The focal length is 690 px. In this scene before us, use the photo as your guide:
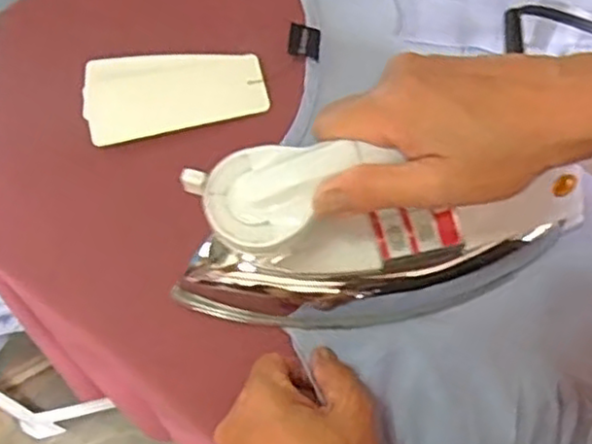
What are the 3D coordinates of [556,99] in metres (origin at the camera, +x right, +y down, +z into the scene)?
(0.110, -0.052, 0.293)

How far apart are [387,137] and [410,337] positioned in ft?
0.477

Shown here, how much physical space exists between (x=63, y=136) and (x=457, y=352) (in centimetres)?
29.3

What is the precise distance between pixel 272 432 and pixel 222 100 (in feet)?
0.780

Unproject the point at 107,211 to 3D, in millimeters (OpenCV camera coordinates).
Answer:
(-122, -7, 454)

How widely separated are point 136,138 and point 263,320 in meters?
0.154

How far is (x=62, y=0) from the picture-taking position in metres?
0.510

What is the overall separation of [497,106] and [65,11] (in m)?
0.342

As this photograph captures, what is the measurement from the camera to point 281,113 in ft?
1.563

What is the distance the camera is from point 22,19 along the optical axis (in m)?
0.508

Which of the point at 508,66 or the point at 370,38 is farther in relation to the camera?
the point at 370,38

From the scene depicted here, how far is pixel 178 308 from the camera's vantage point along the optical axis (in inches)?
16.79

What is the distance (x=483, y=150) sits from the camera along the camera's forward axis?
11.72 inches

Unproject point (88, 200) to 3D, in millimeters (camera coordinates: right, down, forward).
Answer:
(-135, -14, 457)

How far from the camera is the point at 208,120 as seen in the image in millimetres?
474

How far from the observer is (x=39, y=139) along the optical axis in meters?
0.473

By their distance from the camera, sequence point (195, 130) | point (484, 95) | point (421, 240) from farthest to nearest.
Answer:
point (195, 130) → point (421, 240) → point (484, 95)

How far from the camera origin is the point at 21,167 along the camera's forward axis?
46.6cm

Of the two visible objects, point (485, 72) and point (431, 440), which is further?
point (431, 440)

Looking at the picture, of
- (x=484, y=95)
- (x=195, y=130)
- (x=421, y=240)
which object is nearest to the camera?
(x=484, y=95)

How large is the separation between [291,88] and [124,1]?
0.445 feet

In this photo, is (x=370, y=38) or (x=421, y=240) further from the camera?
(x=370, y=38)

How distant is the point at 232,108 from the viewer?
477mm
